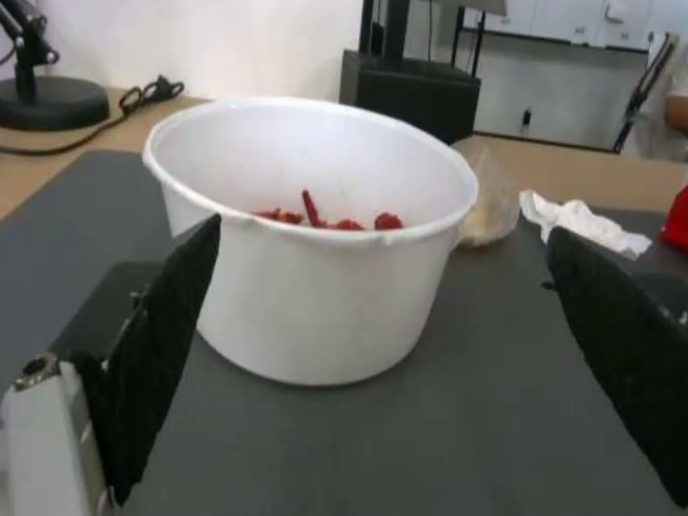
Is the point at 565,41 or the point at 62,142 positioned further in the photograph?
the point at 565,41

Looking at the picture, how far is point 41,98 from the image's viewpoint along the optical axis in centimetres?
55.3

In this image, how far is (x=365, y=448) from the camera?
0.801ft

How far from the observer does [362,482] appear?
229 millimetres

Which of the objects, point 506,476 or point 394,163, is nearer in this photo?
point 506,476

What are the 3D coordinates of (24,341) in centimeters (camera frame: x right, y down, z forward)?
(-20.0, 3.9, 26.6)

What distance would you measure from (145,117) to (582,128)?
335.7 cm

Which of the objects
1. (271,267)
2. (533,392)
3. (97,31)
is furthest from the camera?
(97,31)

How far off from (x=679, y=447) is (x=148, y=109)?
2.429 feet

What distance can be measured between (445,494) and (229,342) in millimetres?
142

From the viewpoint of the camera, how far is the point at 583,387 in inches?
11.90

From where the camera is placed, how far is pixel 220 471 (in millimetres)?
222

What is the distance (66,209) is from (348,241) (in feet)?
1.04

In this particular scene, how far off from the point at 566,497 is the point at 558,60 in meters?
3.31

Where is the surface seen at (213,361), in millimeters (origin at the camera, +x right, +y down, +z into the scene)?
(-83, 50, 276)

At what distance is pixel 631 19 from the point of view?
2.71 m

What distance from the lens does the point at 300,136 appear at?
408 millimetres

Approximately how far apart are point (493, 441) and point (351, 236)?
0.444ft

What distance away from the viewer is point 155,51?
74.2 centimetres

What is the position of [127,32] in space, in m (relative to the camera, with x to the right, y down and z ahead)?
(-0.376, -0.296, 0.731)

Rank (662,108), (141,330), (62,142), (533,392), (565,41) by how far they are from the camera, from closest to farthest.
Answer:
(141,330), (533,392), (62,142), (662,108), (565,41)

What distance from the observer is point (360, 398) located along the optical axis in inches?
10.64

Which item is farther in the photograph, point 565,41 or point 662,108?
point 565,41
